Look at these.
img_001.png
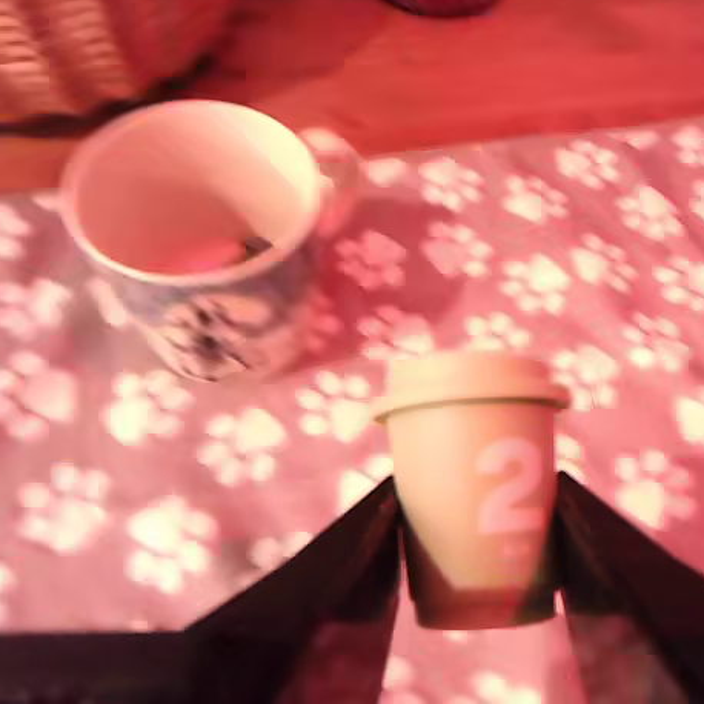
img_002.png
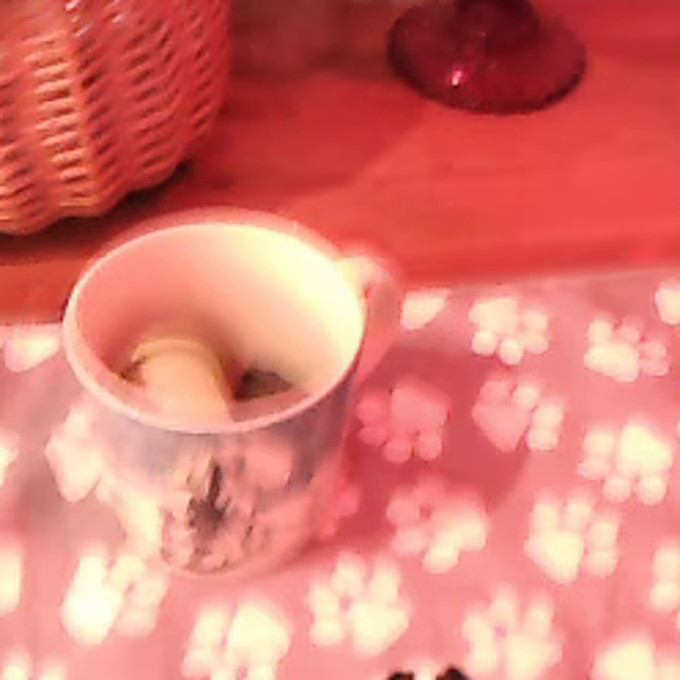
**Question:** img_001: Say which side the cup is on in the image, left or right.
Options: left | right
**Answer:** right

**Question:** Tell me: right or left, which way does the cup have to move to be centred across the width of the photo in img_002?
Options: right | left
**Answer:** right

